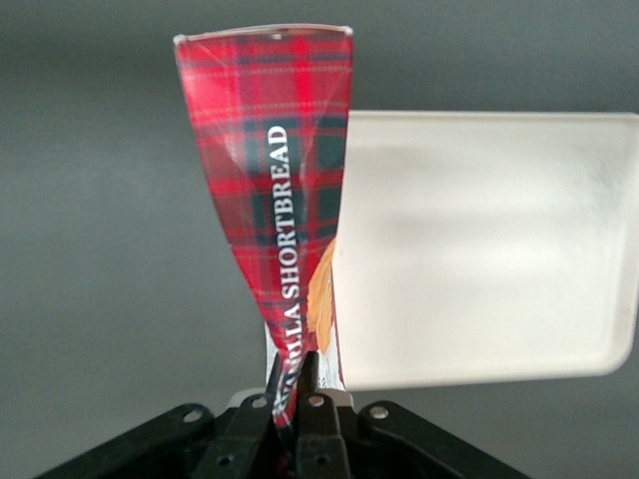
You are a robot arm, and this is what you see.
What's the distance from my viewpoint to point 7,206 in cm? about 33.9 centimeters
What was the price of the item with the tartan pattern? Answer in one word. Unknown
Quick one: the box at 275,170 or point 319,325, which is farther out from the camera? point 319,325
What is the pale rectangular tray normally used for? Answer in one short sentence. It is normally used for holding or carrying items.
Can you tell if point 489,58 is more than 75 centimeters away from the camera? no
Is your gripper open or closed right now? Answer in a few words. Closed on a package.
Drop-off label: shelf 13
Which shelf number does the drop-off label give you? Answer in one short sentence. The label gives shelf 13.
